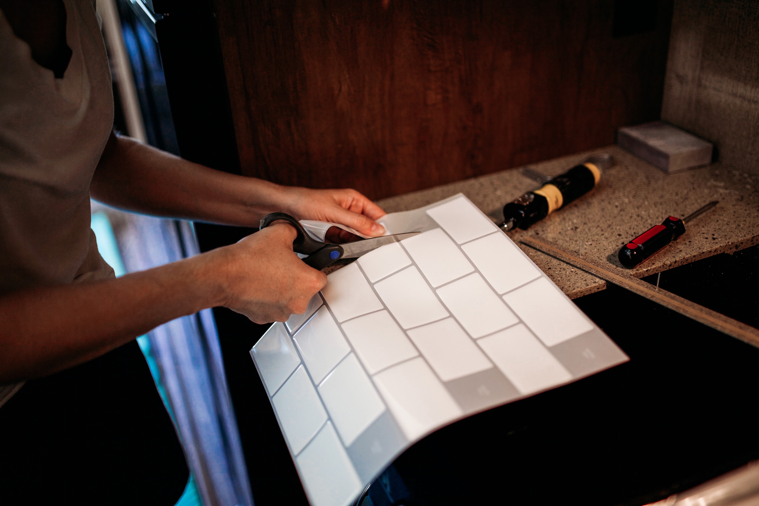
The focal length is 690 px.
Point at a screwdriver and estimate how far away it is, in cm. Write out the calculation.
Position in the image: (556, 193)
Opposite edges: (499, 226), (612, 158)
Apparent span = √((612 - 499)² + (226 - 158)²) = 132 px
Physical span ≈ 17.3 cm
Depth = focal length · physical span / apparent span = 690 · 17.3 / 132 = 90.4 cm
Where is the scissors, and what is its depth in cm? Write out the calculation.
Position in the image: (327, 249)
Opposite edges: (259, 229), (418, 234)
Apparent span = √((418 - 259)² + (234 - 229)²) = 159 px
Physical span ≈ 17.6 cm
Depth = focal length · physical span / apparent span = 690 · 17.6 / 159 = 76.4 cm
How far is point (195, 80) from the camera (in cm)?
82.2
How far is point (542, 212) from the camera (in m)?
0.882
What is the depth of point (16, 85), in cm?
64.5
